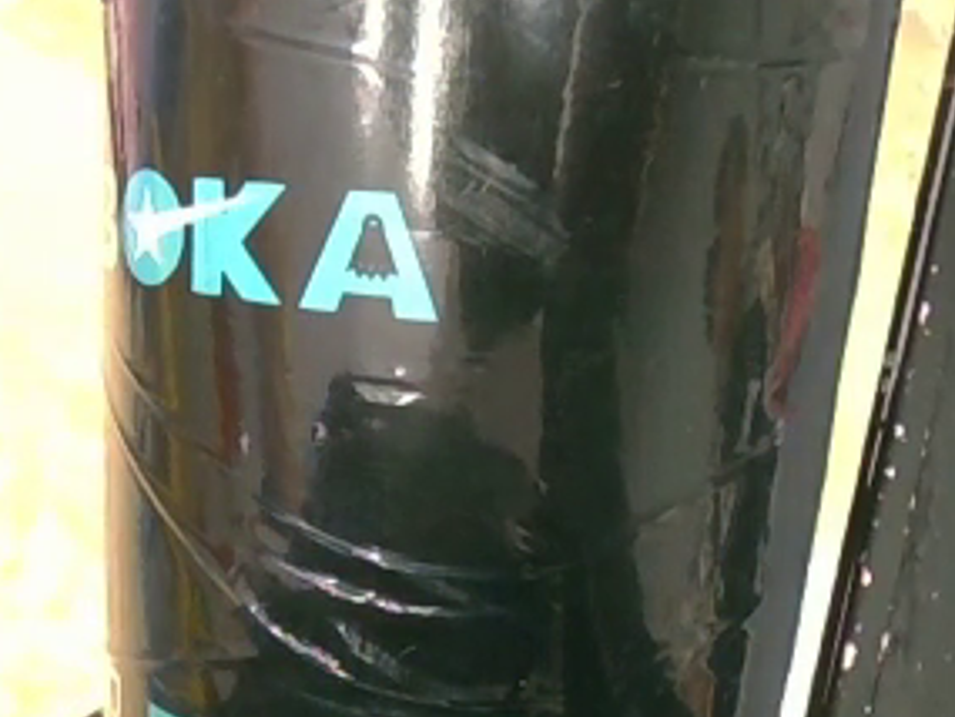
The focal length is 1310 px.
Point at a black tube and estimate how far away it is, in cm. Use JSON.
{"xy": [504, 8], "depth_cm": 7.7}
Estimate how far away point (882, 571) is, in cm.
36.0
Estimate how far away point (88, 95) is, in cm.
40.6
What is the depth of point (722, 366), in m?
0.087
